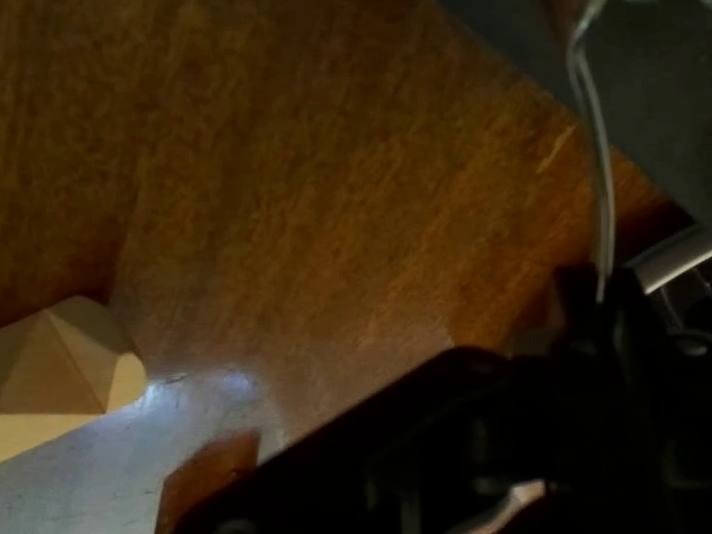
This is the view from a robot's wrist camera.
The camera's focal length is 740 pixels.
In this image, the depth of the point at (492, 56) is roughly 0.180 meters.
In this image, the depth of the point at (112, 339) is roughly 0.199 meters.
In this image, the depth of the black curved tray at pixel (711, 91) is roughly 0.190 meters.
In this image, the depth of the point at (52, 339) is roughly 0.204 meters.
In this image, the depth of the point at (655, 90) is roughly 0.187 meters.
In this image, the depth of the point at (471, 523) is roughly 0.119 meters.
